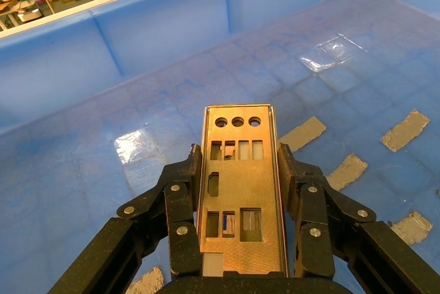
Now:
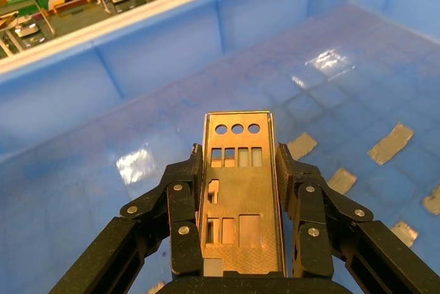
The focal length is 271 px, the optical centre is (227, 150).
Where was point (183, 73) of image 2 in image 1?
[187, 52]
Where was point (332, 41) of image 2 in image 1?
[344, 24]
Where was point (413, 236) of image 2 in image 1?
[427, 227]
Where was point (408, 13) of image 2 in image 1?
out of view
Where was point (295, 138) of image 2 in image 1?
[303, 122]
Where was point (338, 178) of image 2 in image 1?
[348, 164]
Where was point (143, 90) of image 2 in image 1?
[144, 68]
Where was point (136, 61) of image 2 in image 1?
[138, 36]
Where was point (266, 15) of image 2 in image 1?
out of view
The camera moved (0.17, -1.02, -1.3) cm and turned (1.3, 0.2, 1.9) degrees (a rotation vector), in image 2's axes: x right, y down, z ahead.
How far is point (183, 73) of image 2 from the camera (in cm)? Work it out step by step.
In image 1: (187, 52)
Lens distortion: small
With the camera's turn undone = (187, 52) rotated by (-1.3, -0.2, -1.9) degrees = (183, 60)
Shift in y = 60 - 73 = -13 px
Pixels from centre = 60 - 150 = -90 px
Depth = (focal length · move down - pixels from centre · move ahead) / shift = (271 · (-1.02) - (-90) · (-1.3)) / (-13) = (-276.42 - 117) / (-13) = -393.42 / (-13) = 30.3 cm
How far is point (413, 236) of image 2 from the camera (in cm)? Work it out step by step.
In image 1: (427, 227)
Lens distortion: small
With the camera's turn undone = (427, 227) rotated by (-1.3, -0.2, -1.9) degrees = (429, 227)
Shift in x = 429 - 413 = 16 px
Pixels from centre = 429 - 227 = 202 px
Depth = (focal length · move right - pixels from centre · move ahead) / shift = (271 · 0.17 - 202 · (-1.3)) / 16 = (46.07 - (-262.6)) / 16 = 308.67 / 16 = 19.3 cm
